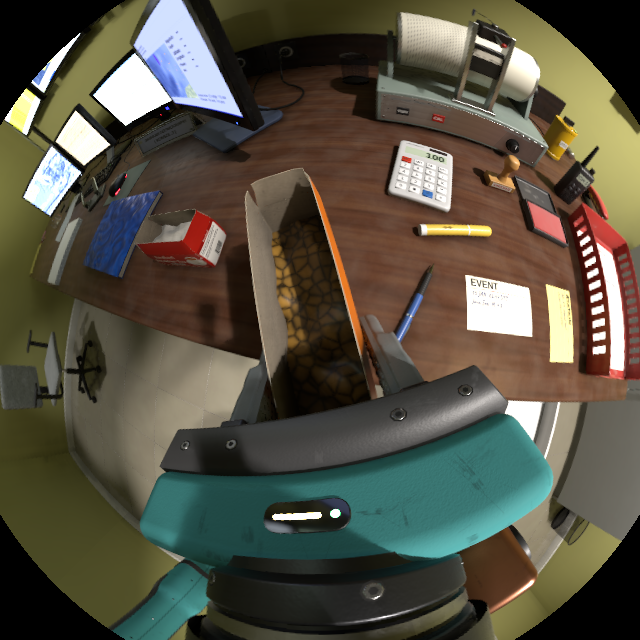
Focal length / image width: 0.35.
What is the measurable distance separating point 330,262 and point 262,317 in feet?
0.24

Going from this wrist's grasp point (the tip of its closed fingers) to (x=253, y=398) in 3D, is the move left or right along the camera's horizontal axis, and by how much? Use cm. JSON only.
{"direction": "left", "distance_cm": 3.2}

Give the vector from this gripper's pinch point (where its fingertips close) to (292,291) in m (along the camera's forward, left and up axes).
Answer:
(0.016, 0.022, 0.036)

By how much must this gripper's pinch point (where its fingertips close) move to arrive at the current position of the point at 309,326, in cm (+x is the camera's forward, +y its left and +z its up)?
(0.9, 0.9, 0.9)

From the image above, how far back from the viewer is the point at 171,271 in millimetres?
335

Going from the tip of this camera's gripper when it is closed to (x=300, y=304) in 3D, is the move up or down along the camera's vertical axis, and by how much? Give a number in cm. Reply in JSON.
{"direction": "up", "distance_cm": 2.5}

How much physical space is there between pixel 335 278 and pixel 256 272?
6.2 centimetres

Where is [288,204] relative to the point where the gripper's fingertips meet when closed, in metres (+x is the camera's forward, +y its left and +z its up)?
(0.014, 0.027, 0.108)

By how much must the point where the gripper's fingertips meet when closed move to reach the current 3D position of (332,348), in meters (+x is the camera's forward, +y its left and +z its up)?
(0.001, -0.007, -0.005)

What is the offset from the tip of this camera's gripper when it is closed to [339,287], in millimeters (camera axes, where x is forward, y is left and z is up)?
(11, -13, 38)

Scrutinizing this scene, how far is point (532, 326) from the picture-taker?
232mm

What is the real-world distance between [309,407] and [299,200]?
0.515ft

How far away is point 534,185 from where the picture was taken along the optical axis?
10.22 inches

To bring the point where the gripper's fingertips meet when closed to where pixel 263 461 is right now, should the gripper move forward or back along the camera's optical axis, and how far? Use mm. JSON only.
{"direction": "back", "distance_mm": 101}

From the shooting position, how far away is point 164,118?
1.658 ft

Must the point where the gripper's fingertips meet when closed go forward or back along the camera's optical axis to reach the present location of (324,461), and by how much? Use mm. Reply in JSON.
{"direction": "back", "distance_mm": 104}

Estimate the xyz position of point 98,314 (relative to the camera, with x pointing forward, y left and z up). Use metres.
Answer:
(1.356, 2.028, 0.050)

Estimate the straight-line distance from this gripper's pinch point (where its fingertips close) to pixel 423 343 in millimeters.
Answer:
165

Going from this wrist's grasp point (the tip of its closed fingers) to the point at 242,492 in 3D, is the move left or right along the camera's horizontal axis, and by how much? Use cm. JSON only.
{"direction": "left", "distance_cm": 2.0}

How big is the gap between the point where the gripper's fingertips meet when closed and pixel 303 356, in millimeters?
16
